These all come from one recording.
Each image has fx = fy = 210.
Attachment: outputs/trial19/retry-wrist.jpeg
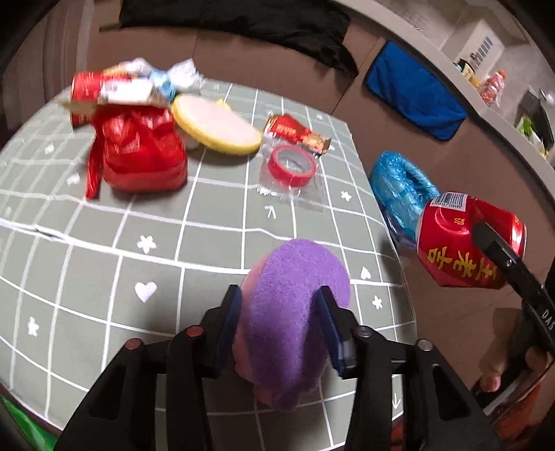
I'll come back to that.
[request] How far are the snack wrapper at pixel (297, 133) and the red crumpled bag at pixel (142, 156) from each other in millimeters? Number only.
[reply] 210
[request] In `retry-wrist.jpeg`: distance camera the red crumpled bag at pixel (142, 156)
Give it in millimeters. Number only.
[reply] 113
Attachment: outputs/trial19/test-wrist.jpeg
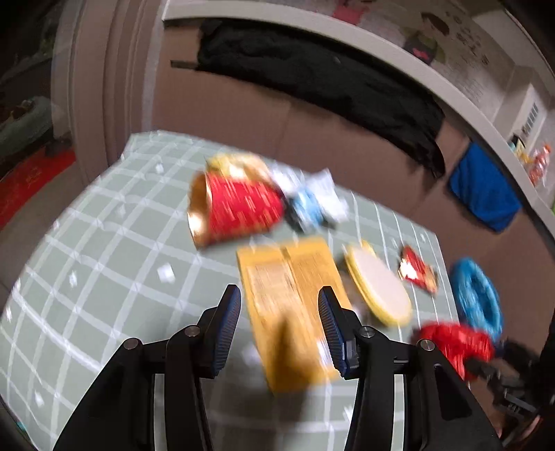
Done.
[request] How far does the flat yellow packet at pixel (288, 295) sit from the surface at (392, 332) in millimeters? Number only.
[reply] 138
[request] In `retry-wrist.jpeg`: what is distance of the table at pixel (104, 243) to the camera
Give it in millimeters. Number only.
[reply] 119
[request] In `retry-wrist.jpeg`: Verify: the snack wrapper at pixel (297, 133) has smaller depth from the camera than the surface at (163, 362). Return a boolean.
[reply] False
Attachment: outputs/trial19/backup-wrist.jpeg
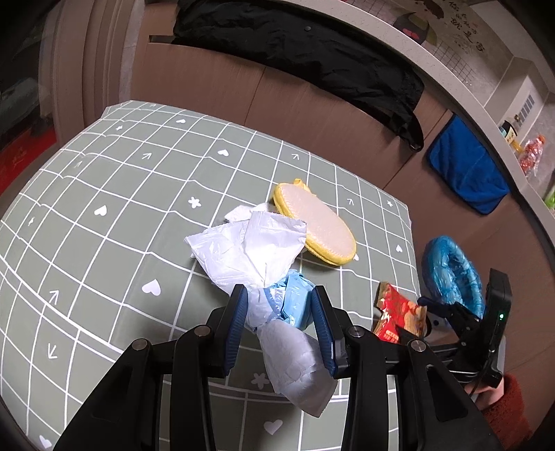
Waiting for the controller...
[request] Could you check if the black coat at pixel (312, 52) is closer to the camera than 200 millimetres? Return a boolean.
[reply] False
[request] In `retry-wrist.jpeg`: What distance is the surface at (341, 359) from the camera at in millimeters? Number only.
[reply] 67
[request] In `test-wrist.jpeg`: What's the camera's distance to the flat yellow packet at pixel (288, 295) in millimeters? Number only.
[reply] 194
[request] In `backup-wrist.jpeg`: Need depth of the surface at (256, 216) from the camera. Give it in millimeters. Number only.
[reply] 138
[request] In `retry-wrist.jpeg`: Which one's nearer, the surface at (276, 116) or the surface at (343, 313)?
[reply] surface at (343, 313)
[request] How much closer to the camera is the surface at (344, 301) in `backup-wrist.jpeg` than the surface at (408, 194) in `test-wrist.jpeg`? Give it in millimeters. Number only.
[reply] 317
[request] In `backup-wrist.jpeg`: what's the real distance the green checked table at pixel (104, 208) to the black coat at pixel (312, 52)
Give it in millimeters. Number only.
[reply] 492
